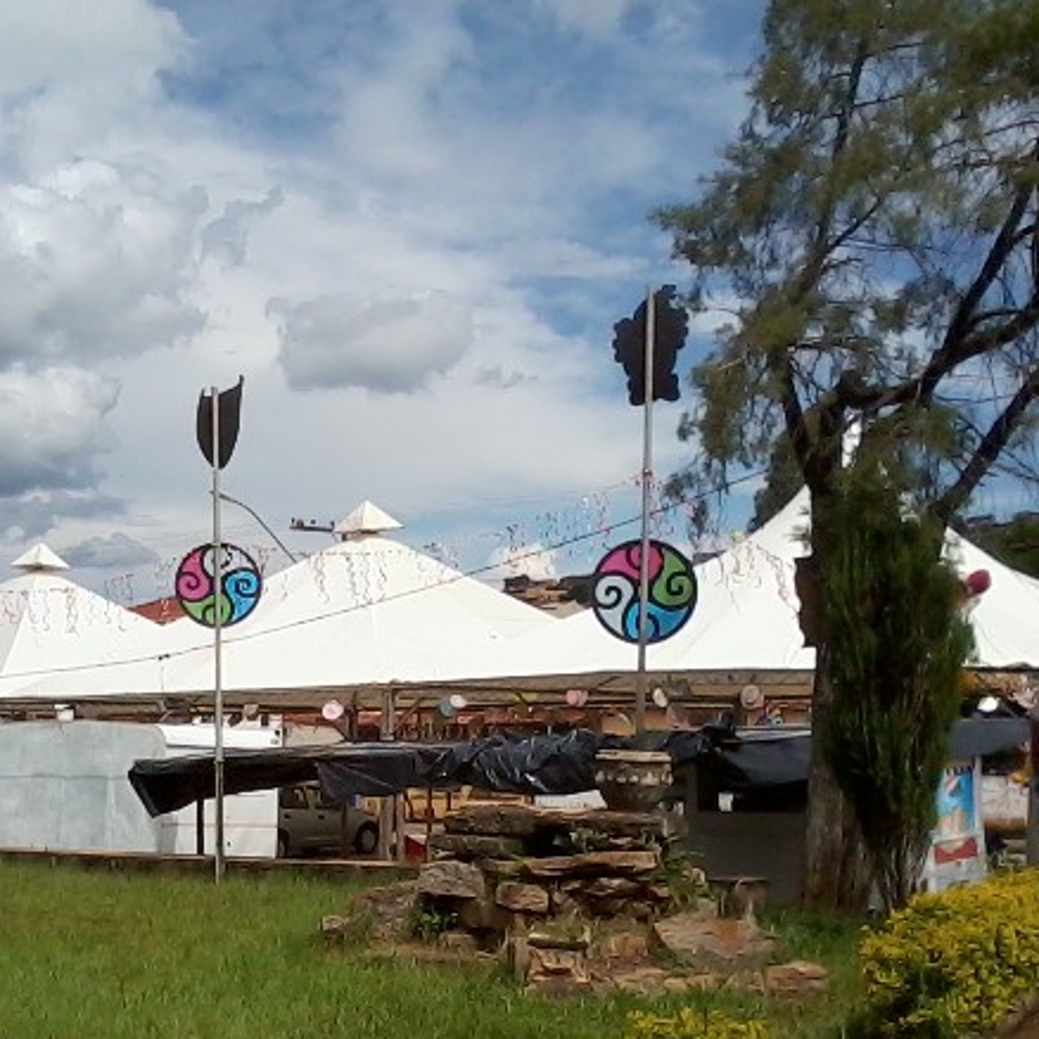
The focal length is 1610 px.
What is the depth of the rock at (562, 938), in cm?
819.5
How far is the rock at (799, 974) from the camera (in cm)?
795.3
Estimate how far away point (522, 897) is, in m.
8.750
